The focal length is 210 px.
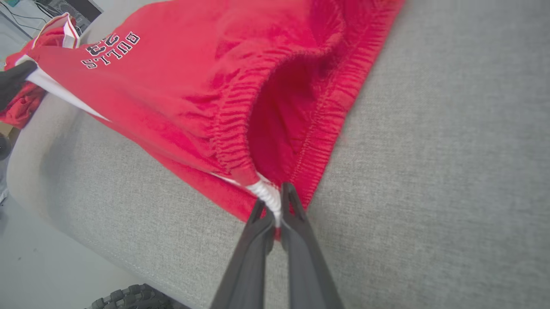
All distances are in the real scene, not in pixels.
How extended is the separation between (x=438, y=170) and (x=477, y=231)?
0.029 meters

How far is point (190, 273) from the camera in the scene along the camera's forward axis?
5.38 inches

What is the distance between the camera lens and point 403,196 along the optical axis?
10.0cm

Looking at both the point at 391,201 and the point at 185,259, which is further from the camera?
the point at 185,259

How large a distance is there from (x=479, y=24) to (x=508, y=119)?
0.194 ft

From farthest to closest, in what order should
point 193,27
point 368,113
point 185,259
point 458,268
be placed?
point 193,27, point 185,259, point 368,113, point 458,268

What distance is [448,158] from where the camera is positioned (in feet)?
0.314

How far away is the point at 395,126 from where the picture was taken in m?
0.109

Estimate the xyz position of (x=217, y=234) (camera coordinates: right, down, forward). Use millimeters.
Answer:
(-37, 41, 136)

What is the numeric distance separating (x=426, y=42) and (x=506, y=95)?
0.162ft

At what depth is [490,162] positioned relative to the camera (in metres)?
0.088

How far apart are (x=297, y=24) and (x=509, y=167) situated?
135 mm

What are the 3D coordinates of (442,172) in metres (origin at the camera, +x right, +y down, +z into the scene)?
(0.078, 0.000, 0.095)

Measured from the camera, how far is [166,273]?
144 mm

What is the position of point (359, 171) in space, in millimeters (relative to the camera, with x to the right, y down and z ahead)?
(45, 0, 111)

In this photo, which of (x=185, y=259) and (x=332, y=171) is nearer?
(x=332, y=171)

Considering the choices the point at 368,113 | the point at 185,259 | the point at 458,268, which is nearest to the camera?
the point at 458,268

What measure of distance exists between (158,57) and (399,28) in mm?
178

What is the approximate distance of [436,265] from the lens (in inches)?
3.47

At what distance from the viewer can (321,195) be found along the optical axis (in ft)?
0.382

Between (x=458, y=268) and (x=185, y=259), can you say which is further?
(x=185, y=259)

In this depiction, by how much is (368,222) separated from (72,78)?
0.794 feet

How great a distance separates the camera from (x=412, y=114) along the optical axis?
10.8 cm
